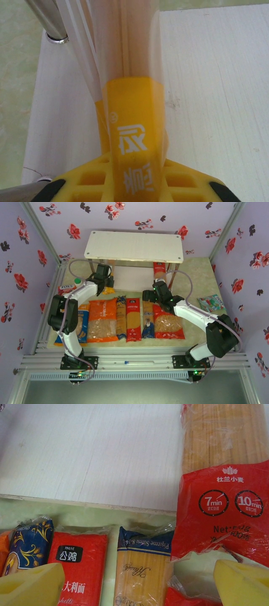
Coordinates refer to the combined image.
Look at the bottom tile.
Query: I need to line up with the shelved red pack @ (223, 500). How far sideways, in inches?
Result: Right by 2.5 in.
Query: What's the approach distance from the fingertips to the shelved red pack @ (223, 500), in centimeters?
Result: 4.2 cm.
